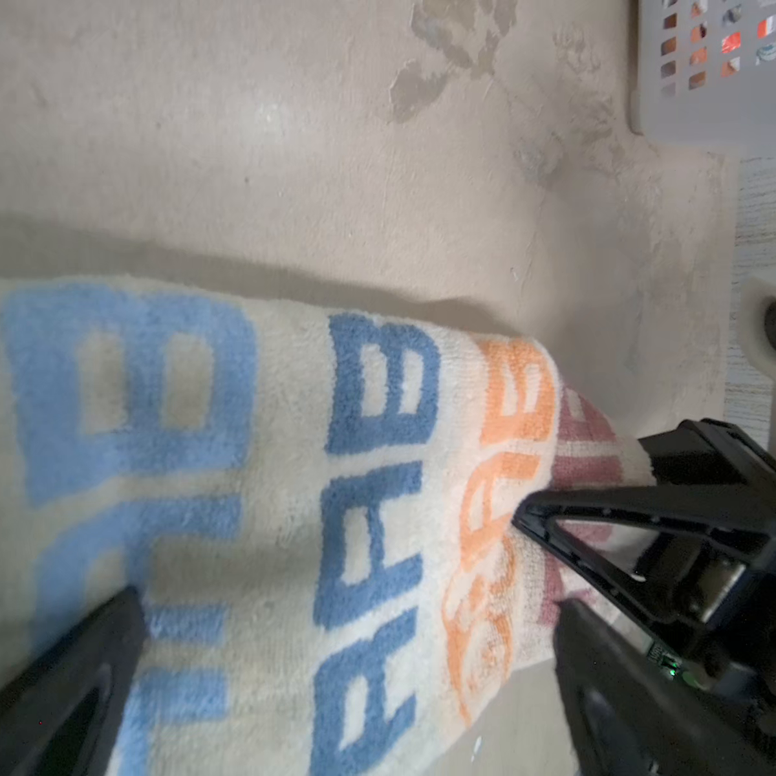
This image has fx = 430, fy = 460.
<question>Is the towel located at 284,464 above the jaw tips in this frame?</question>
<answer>yes</answer>
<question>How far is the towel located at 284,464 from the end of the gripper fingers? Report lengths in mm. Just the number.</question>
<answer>36</answer>
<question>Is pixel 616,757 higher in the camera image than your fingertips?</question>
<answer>no</answer>
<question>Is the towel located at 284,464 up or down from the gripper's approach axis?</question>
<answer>up</answer>
